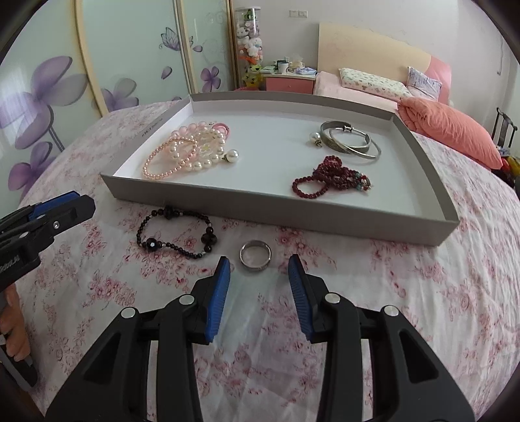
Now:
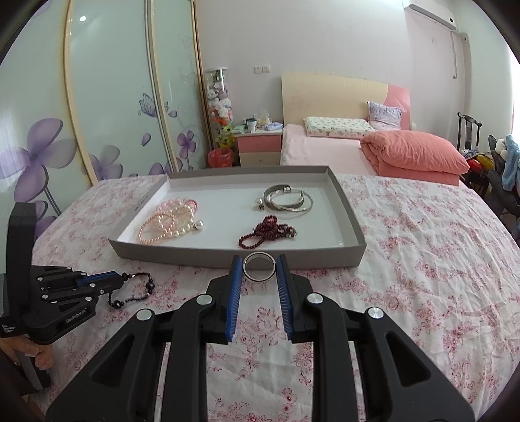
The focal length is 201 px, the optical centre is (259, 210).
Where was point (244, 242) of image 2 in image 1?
[300, 188]
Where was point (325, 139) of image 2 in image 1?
[360, 93]
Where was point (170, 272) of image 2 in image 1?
[184, 225]
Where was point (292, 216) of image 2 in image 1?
[360, 162]
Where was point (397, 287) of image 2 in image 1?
[469, 282]
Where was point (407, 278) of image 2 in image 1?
[476, 272]
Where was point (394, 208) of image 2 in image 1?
[459, 182]
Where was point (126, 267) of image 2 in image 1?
[123, 213]
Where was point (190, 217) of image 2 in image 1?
[220, 144]
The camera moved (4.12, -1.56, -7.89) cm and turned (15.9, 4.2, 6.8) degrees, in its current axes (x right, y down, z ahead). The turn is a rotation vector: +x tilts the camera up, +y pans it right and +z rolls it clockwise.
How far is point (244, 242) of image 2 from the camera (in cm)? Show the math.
Match in image 1: (300, 188)
Lens distortion: small
With the camera's turn undone = (300, 188) rotated by (-15.9, -4.2, -6.8) degrees = (285, 240)
Disparity in x = 285 − 244 = 41 px
Pixels from centre = 285 − 259 = 26 px
Depth = (focal length × move right − pixels from centre × move ahead) / disparity = (201 × 4.12 − 26 × (-7.89)) / 41 = (828.12 − (-205.14)) / 41 = 1033.26 / 41 = 25.2 cm
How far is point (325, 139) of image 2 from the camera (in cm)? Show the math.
Match in image 1: (360, 93)
Lens distortion: too large to triangulate
Depth ≈ 154.4 cm
